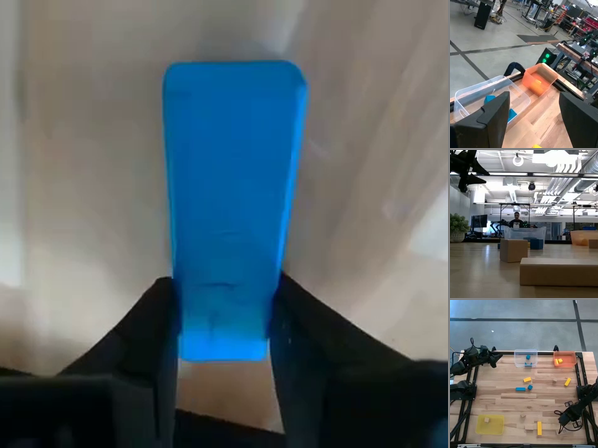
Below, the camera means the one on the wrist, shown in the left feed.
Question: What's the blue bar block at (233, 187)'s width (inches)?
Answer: 0.9

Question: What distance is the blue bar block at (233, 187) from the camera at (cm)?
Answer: 7.5

